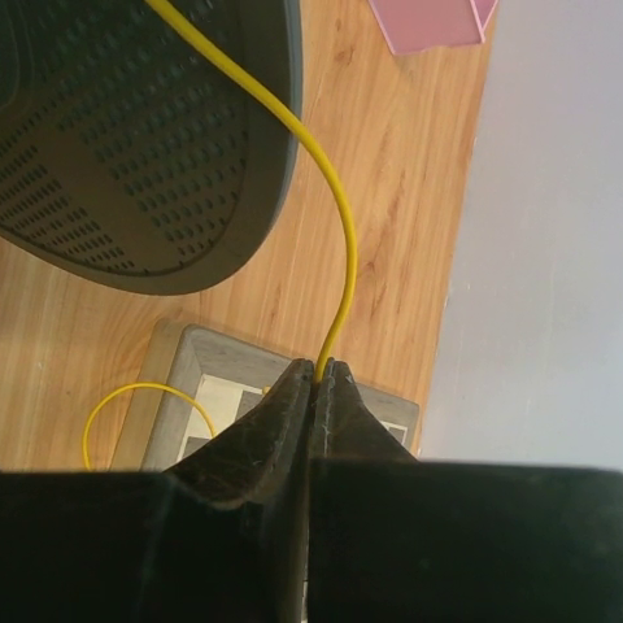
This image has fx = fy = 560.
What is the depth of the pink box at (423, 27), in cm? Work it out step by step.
Actual span ≈ 7.8 cm
Edge pixels: (382, 27), (486, 27)
Span in pixels = 486 - 382 = 104 px
Depth = focal length · actual span / span in pixels = 560 · 7.8 / 104 = 42.0 cm
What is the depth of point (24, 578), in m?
0.031
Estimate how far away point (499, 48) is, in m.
0.591
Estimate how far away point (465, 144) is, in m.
0.573
